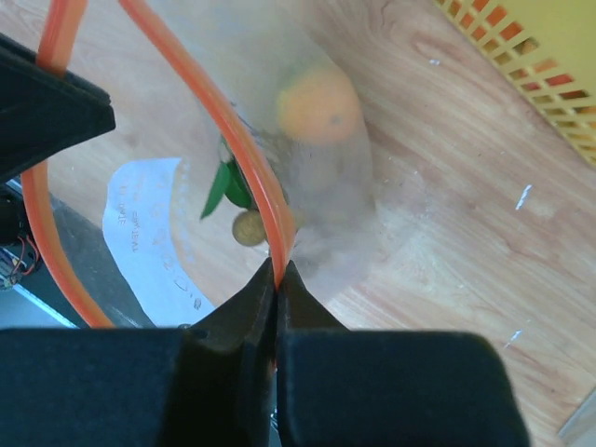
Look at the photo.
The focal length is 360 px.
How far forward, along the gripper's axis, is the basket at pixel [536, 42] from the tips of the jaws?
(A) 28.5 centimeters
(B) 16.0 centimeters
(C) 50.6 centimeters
B
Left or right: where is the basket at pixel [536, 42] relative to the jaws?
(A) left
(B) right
B
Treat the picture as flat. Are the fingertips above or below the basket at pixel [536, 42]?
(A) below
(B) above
A
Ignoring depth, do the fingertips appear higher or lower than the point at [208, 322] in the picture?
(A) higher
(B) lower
A
